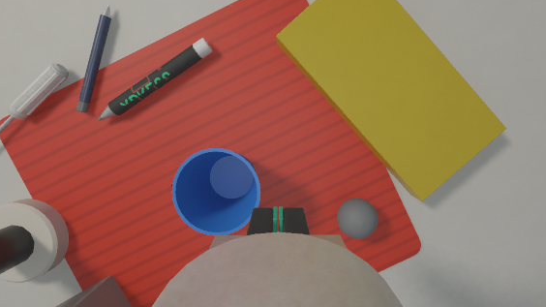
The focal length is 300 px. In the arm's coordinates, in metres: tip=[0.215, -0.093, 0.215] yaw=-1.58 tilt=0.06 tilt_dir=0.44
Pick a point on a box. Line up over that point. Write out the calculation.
Box: pixel (389, 81)
Going straight down, the gripper lands at: (282, 170)
Error right in the image ≈ 0.109 m
Error up in the image ≈ 0.098 m
Image right, in the arm's axes = (cos(yaw), sin(yaw)) = (cos(-1.58), sin(-1.58)) = (-0.009, -1.000)
Image up, in the arm's axes = (-sin(yaw), cos(yaw)) = (1.000, -0.009)
Move = error right * image right + error up * image up = 0.109 * (-0.009, -1.000) + 0.098 * (1.000, -0.009) = (0.097, -0.110) m
Goal = tip + move = (0.215, -0.093) + (0.097, -0.110) = (0.312, -0.203) m
Length of the move = sqrt(0.097^2 + (-0.110)^2) = 0.147 m
Lined up before moving (within 0.02 m)? 0.147 >= 0.02, so no
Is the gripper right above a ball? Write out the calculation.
Ball: pixel (357, 218)
Going straight down, the gripper lands at: (282, 170)
Error right in the image ≈ 0.077 m
Error up in the image ≈ -0.041 m
Image right, in the arm's axes = (cos(yaw), sin(yaw)) = (cos(-1.58), sin(-1.58)) = (-0.009, -1.000)
Image up, in the arm's axes = (-sin(yaw), cos(yaw)) = (1.000, -0.009)
Move = error right * image right + error up * image up = 0.077 * (-0.009, -1.000) + (-0.041) * (1.000, -0.009) = (-0.042, -0.077) m
Goal = tip + move = (0.215, -0.093) + (-0.042, -0.077) = (0.173, -0.170) m
Length of the move = sqrt((-0.042)^2 + (-0.077)^2) = 0.088 m
Lined up (within 0.02 m)? 0.088 >= 0.02, so no
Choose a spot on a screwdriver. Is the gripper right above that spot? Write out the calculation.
Screwdriver: pixel (32, 97)
Going straight down, the gripper lands at: (282, 170)
Error right in the image ≈ -0.268 m
Error up in the image ≈ 0.080 m
Image right, in the arm's axes = (cos(yaw), sin(yaw)) = (cos(-1.58), sin(-1.58)) = (-0.009, -1.000)
Image up, in the arm's axes = (-sin(yaw), cos(yaw)) = (1.000, -0.009)
Move = error right * image right + error up * image up = -0.268 * (-0.009, -1.000) + 0.080 * (1.000, -0.009) = (0.082, 0.267) m
Goal = tip + move = (0.215, -0.093) + (0.082, 0.267) = (0.297, 0.174) m
Length of the move = sqrt(0.082^2 + 0.267^2) = 0.279 m
Lined up (within 0.02 m)? 0.279 >= 0.02, so no
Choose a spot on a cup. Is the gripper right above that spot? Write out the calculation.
Cup: pixel (216, 191)
Going straight down, the gripper lands at: (282, 170)
Error right in the image ≈ -0.075 m
Error up in the image ≈ -0.024 m
Image right, in the arm's axes = (cos(yaw), sin(yaw)) = (cos(-1.58), sin(-1.58)) = (-0.009, -1.000)
Image up, in the arm's axes = (-sin(yaw), cos(yaw)) = (1.000, -0.009)
Move = error right * image right + error up * image up = -0.075 * (-0.009, -1.000) + (-0.024) * (1.000, -0.009) = (-0.023, 0.075) m
Goal = tip + move = (0.215, -0.093) + (-0.023, 0.075) = (0.192, -0.018) m
Length of the move = sqrt((-0.023)^2 + 0.075^2) = 0.078 m
Lined up (within 0.02 m)? 0.078 >= 0.02, so no
